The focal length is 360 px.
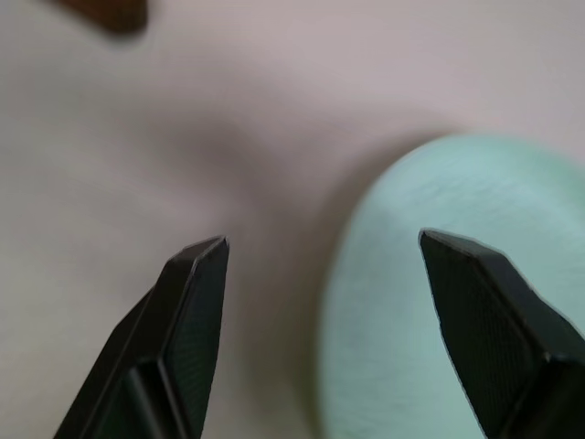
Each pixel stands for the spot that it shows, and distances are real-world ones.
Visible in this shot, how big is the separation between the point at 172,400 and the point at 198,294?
1.9 cm

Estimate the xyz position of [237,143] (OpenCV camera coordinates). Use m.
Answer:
(-0.021, -0.031, 0.149)

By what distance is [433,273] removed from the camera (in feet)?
0.31

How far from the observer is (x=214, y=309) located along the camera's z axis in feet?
0.28

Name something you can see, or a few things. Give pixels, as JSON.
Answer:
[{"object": "green plate", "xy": [398, 302]}]

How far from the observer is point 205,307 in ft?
0.25

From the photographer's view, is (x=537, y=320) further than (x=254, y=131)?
No

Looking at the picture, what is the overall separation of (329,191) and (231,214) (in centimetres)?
4.3

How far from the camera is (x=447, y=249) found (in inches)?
3.37

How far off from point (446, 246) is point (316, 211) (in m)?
0.07

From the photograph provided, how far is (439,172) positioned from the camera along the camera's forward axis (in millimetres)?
165

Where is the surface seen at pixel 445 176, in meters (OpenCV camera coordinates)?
(0.073, -0.020, 0.167)

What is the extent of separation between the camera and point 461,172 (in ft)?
0.56

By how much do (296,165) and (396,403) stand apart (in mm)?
97

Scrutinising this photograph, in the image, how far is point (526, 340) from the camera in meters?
0.06

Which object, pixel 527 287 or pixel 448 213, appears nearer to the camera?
pixel 527 287

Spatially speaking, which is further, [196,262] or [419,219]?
[419,219]

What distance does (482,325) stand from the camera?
0.232ft
